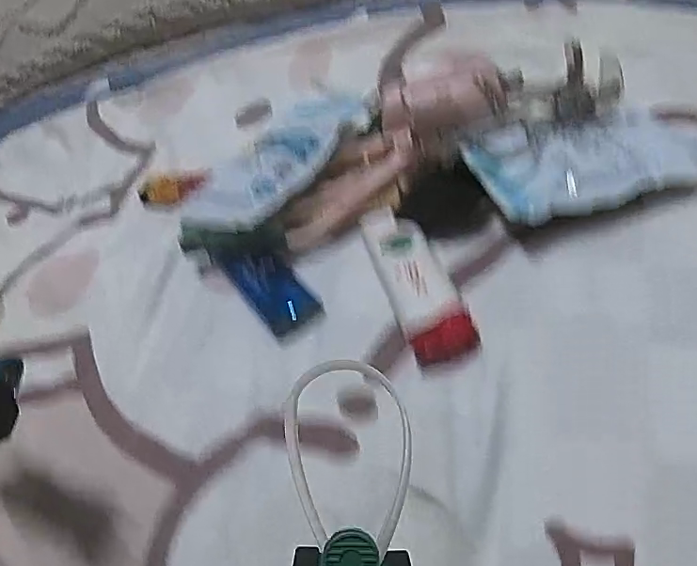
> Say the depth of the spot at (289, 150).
26.9 cm
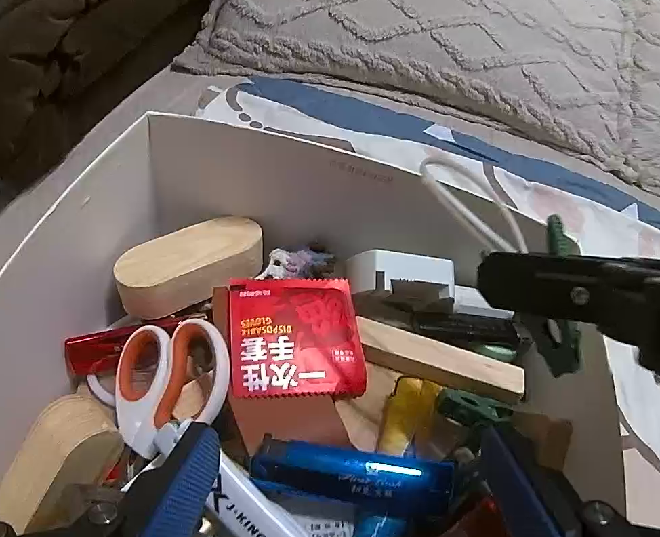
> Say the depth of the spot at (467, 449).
16.4 cm
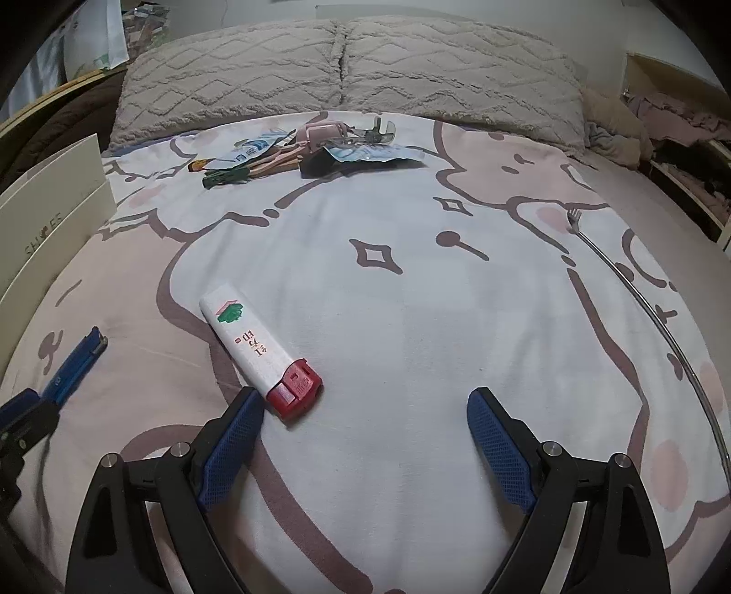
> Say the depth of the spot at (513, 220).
20.8 cm
